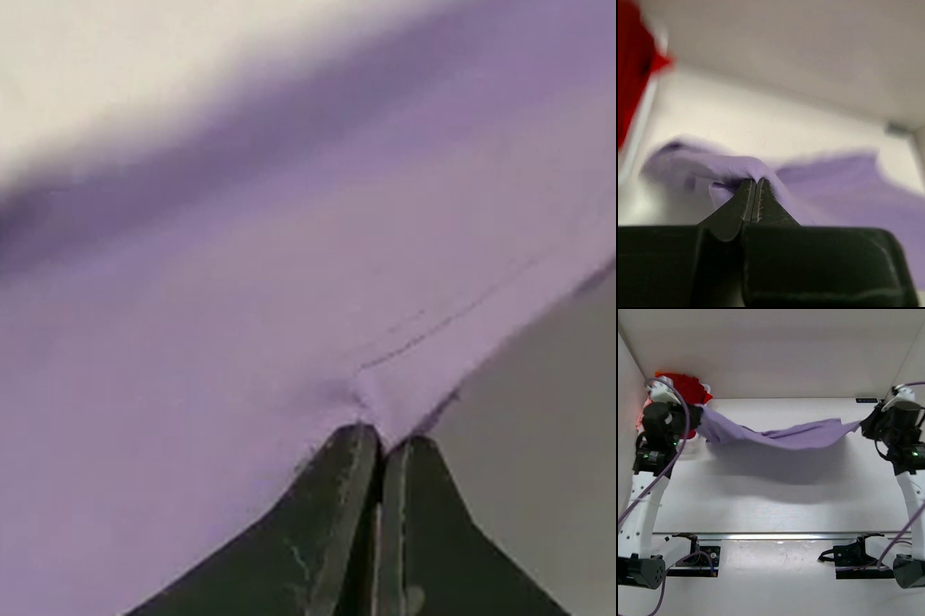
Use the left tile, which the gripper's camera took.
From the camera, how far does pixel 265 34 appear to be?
1.930 feet

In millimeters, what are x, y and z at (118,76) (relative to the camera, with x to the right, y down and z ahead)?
(-103, -128, 619)

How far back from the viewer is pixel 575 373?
47.2 centimetres

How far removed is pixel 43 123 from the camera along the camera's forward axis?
2.070 feet

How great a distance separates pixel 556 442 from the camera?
46.7 centimetres

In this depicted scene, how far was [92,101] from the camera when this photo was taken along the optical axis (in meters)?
0.62

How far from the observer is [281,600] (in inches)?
3.47

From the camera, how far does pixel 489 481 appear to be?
18.63 inches

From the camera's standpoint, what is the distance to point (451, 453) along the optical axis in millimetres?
484

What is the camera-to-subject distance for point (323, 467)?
0.417 feet
